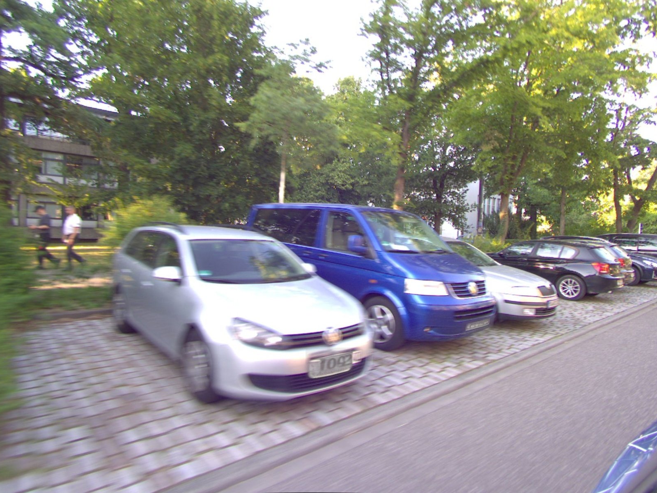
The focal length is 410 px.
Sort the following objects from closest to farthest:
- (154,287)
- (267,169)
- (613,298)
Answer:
1. (154,287)
2. (613,298)
3. (267,169)

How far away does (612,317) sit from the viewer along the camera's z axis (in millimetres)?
8132

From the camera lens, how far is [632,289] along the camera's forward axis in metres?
12.6

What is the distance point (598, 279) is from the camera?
9.96m

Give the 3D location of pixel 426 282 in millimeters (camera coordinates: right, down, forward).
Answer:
(1226, 433, 5156)

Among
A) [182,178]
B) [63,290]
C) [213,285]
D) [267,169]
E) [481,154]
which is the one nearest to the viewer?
[213,285]

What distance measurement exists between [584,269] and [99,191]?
31.2m

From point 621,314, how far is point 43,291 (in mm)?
11032

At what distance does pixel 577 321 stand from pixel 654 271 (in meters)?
8.64

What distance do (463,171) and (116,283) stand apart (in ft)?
78.9

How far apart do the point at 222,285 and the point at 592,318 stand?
24.5ft

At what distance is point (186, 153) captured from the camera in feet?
46.2

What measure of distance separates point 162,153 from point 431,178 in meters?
14.9

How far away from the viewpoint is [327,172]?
36175 mm

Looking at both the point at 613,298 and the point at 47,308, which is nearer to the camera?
the point at 47,308

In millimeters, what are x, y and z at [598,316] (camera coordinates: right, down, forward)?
(5302, 1322, 8242)

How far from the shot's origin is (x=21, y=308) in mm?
5392

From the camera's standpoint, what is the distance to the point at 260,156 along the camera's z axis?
1681cm

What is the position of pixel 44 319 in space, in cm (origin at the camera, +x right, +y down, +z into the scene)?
(-395, 97, 553)

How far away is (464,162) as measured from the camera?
24.4 meters

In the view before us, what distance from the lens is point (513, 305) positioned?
6710 mm

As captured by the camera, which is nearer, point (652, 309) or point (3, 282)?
point (3, 282)

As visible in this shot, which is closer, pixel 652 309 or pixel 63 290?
pixel 63 290
